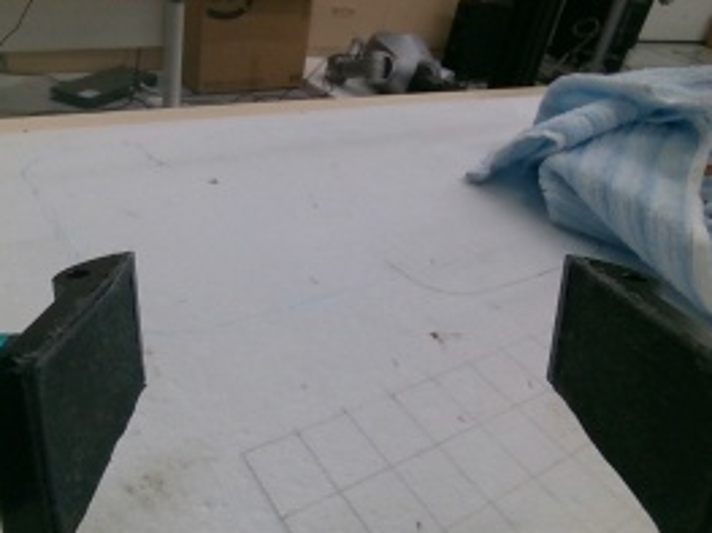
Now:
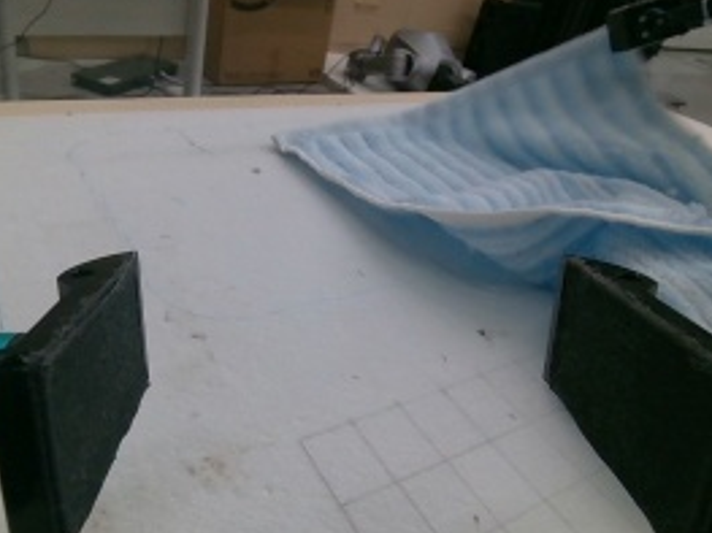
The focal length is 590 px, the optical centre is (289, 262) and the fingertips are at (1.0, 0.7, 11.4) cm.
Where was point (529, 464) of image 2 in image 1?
[476, 466]
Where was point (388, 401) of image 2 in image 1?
[335, 409]
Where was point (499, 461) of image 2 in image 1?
[446, 465]
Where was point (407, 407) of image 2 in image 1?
[354, 414]
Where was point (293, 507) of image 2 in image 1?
[232, 521]
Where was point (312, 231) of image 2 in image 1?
[269, 241]
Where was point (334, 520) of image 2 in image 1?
out of view
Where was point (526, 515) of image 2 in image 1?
[471, 518]
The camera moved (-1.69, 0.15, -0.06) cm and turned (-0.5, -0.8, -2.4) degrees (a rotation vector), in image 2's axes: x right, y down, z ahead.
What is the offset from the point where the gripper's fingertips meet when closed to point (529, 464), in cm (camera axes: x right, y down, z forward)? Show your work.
Same point in image 1: (476, 466)
Lens distortion: small
With the camera's turn undone = (476, 466) rotated by (0.5, 0.8, 2.4) degrees = (476, 469)
Disparity in x = 476 - 529 = -53 px
Pixels from centre = 476 - 289 = 187 px
Depth = (focal length * move right - pixels from centre * move ahead) / disparity = (590 * (-1.69) - 187 * (-0.06)) / (-53) = (-997.1 - (-11.22)) / (-53) = -985.88 / (-53) = 18.6 cm
Right of the camera = (x - centre x) * depth / focal length = (529 - 289) * 18.6 / 590 = 7.6 cm
Down from the camera = (y - centre y) * depth / focal length = (464 - 262) * 18.6 / 590 = 6.4 cm
Offset = (right, down, depth) - fingertips = (7.6, 6.4, 18.6) - (1.0, 0.7, 11.4) = (6.6, 5.7, 7.2) cm
Between the fingers? no
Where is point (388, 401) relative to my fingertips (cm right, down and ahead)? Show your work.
Same point in image 1: (335, 409)
Lens distortion: small
With the camera's turn undone = (335, 409) rotated by (0.5, 0.8, 2.4) degrees = (337, 406)
Disparity in x = 337 - 388 = -51 px
Pixels from centre = 337 - 289 = 48 px
Depth = (focal length * move right - pixels from centre * move ahead) / disparity = (590 * (-1.69) - 48 * (-0.06)) / (-51) = (-997.1 - (-2.88)) / (-51) = -994.22 / (-51) = 19.5 cm
Right of the camera = (x - centre x) * depth / focal length = (388 - 289) * 19.5 / 590 = 3.3 cm
Down from the camera = (y - centre y) * depth / focal length = (401 - 262) * 19.5 / 590 = 4.6 cm
Offset = (right, down, depth) - fingertips = (3.3, 4.6, 19.5) - (1.0, 0.7, 11.4) = (2.3, 3.9, 8.1) cm
Between the fingers? no
